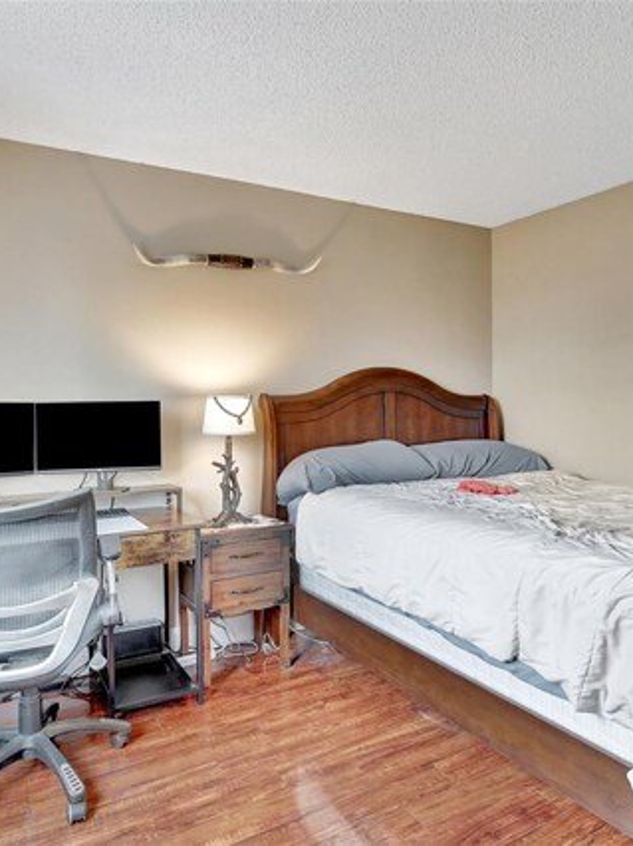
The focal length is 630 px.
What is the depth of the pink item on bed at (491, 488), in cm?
322.1
